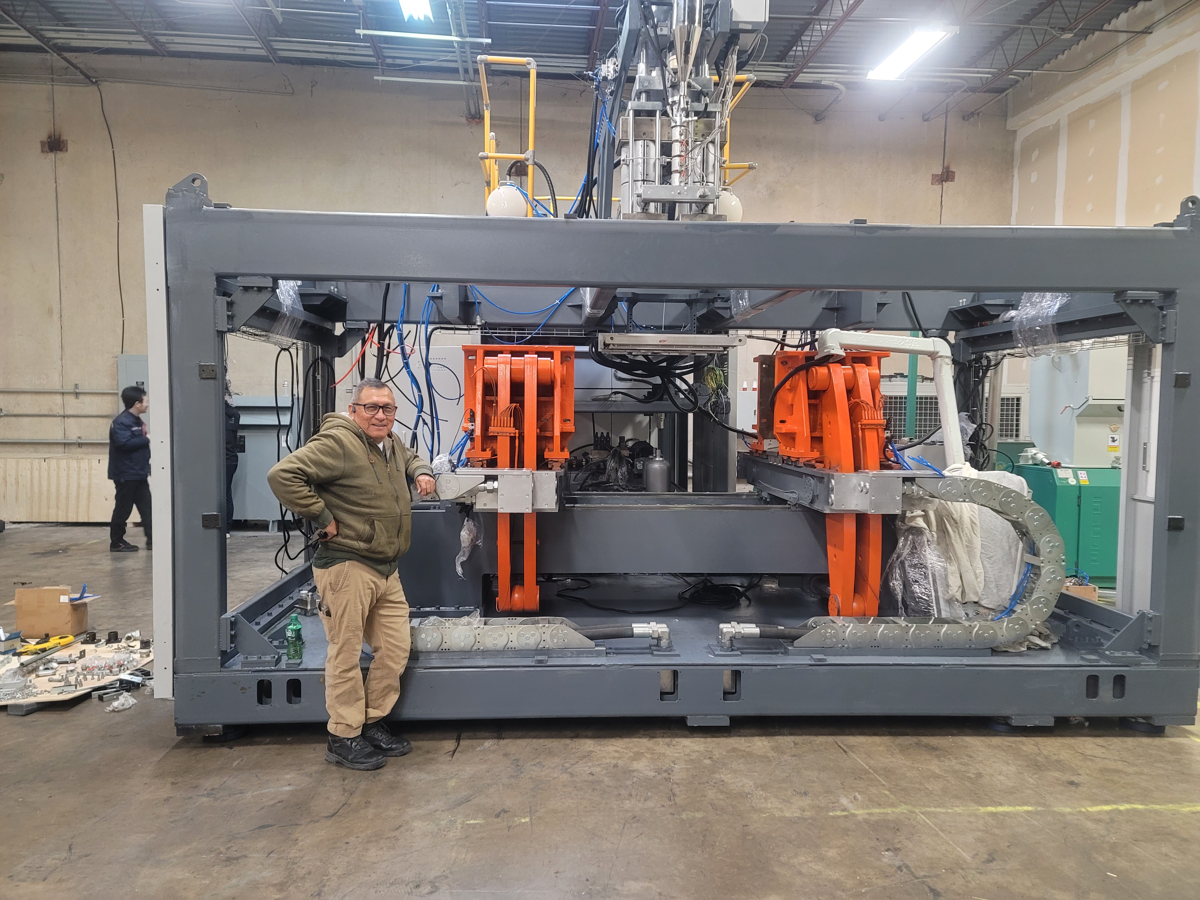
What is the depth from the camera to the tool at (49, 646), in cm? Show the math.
Opposite edges: (18, 654), (74, 636)
True span across the view ≈ 35.3 cm
Span in the image = √((74 − 18)² + (654 − 636)²) = 59 px
Focal length ≈ 870 px
Depth = focal length × true span ÷ span in the image = 870 × 35.3 ÷ 59 = 520.5 cm
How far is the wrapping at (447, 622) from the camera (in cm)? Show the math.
Opposite edges: (419, 622), (484, 620)
True span across the view ≈ 31.6 cm
Span in the image = √((484 − 419)² + (622 − 620)²) = 65 px
Depth = focal length × true span ÷ span in the image = 870 × 31.6 ÷ 65 = 423.0 cm
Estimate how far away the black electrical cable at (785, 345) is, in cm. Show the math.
Opposite edges: (752, 339), (817, 340)
True span across the view ≈ 39.5 cm
Span in the image = √((817 − 752)² + (340 − 339)²) = 65 px
Depth = focal length × true span ÷ span in the image = 870 × 39.5 ÷ 65 = 528.7 cm
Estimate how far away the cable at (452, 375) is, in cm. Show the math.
Opposite edges: (444, 364), (444, 399)
True span across the view ≈ 21.5 cm
Span in the image = 399 − 364 = 35 px
Depth = focal length × true span ÷ span in the image = 870 × 21.5 ÷ 35 = 534.4 cm
